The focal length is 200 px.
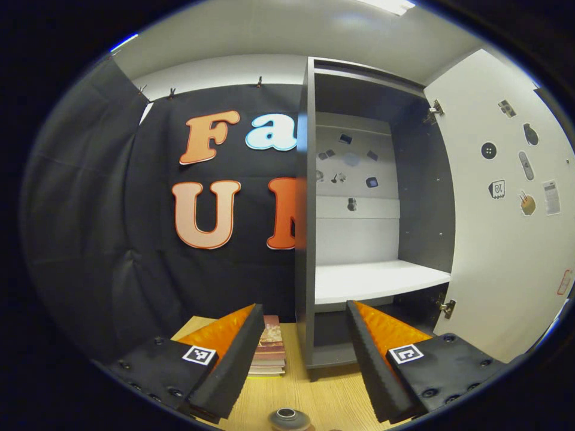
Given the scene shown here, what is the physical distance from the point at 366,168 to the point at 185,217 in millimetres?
724

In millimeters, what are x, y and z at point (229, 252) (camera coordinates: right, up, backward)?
(-226, -161, -707)

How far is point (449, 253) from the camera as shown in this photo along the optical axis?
0.325m

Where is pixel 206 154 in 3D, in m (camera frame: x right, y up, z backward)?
(-0.347, 0.294, -0.725)

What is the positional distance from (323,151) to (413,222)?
38.9 cm

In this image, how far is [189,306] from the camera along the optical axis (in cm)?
72.8

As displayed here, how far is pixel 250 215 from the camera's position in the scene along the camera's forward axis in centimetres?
70.6

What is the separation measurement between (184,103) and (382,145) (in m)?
1.047

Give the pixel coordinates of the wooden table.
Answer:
[317,398]

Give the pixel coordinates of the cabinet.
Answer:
[305, 239]

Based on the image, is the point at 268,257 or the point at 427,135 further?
the point at 268,257

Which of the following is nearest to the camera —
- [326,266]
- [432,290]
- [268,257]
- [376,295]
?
[376,295]

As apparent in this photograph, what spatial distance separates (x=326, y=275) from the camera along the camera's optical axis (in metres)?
0.433

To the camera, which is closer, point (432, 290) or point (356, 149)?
point (432, 290)

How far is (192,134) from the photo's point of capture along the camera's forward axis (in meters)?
0.742

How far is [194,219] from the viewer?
0.710 m

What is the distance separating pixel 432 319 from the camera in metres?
0.326

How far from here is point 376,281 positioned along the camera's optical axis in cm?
35.5

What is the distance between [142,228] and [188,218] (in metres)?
0.269
